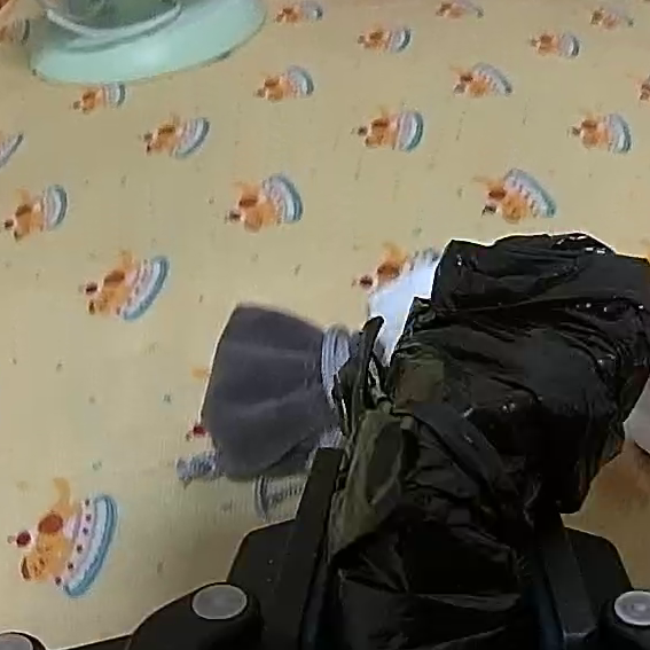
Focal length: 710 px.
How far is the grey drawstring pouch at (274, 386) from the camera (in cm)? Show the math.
Real size ≈ 5.2 cm
Opposite edges: (254, 477), (291, 315)
Apparent size = √((291 − 254)² + (477 − 315)²) = 166 px
Distance = focal length × real size / apparent size = 710 × 5.2 / 166 = 22.2 cm
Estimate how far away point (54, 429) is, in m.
0.228
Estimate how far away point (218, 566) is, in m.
0.198
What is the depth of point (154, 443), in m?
0.228
